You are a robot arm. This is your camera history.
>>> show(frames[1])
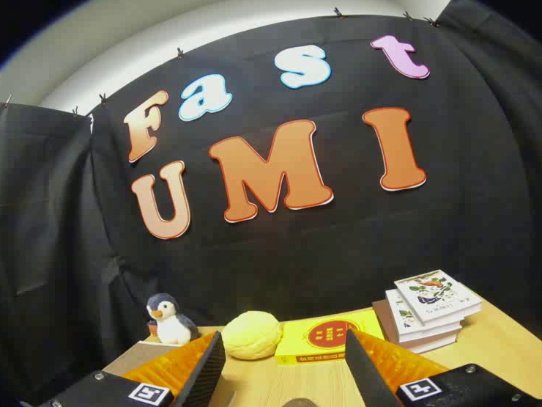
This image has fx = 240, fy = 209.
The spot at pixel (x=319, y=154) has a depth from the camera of 72.3cm.
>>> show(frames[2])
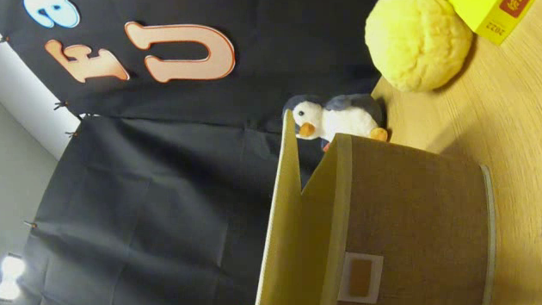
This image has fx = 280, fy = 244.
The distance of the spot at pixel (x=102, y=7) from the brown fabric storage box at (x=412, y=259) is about 89.1cm.
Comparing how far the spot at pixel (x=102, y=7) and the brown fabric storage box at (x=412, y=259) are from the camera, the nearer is the brown fabric storage box at (x=412, y=259).
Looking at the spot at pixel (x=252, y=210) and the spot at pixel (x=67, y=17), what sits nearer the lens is the spot at pixel (x=67, y=17).
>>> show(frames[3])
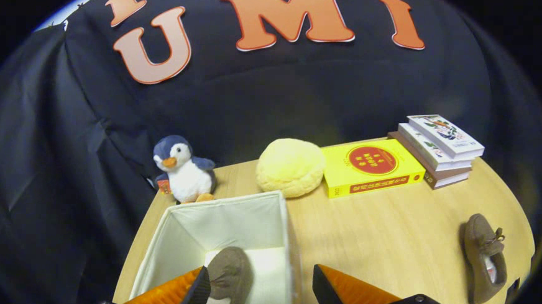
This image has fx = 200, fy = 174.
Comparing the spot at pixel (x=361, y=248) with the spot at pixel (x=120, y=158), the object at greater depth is the spot at pixel (x=120, y=158).
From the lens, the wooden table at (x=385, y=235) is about 32.3cm away.
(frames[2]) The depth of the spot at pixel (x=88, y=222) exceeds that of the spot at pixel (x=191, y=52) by 20.4cm.
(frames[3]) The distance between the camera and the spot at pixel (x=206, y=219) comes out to 30.2cm.
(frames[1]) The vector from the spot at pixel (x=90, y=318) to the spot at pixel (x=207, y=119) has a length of 111.1cm.
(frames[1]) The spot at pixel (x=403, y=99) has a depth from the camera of 66.5cm.
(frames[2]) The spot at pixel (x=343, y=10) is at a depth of 53.3cm.
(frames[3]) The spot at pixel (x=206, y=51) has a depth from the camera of 55.3cm.
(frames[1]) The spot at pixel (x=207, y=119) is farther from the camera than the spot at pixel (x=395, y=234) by 16.7cm.
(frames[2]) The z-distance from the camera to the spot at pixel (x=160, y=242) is 92.5cm.
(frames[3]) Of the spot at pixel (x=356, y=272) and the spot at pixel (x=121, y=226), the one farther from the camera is the spot at pixel (x=121, y=226).
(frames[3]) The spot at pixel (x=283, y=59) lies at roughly 56.6cm from the camera.
